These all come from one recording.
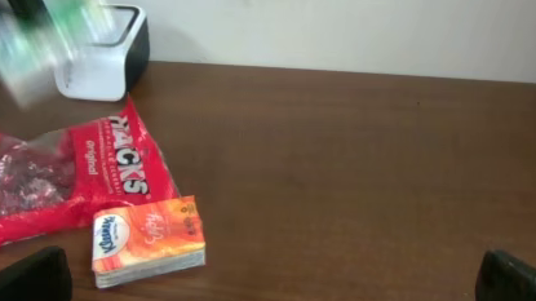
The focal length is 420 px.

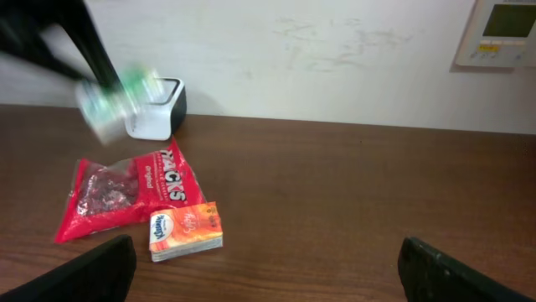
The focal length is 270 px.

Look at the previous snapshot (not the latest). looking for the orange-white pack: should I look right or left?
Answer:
Left
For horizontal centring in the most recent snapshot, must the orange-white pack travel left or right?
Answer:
Right
